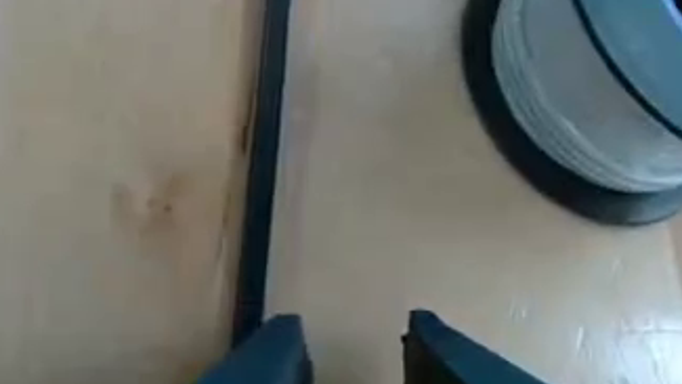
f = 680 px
Camera-to-spot at pixel (45, 70) range, in cm? Roughly 10.4 cm.
The spot at pixel (231, 15) — depth, in cm? Roughly 12.0 cm.
depth from camera for the spot at pixel (219, 47)
I need it in cm. Roughly 11.7 cm.
Depth estimate for the spot at pixel (139, 114), please. I need it in cm. Roughly 10.8 cm.
Estimate the true distance between the spot at pixel (219, 47) and the spot at pixel (45, 70). I need it in cm. Roughly 2.9 cm.
How much distance separates the camera from the spot at pixel (299, 7), in cm? Roughly 12.5 cm.
What distance is the spot at pixel (439, 257) from the camera at, in cm? Roughly 11.8 cm.
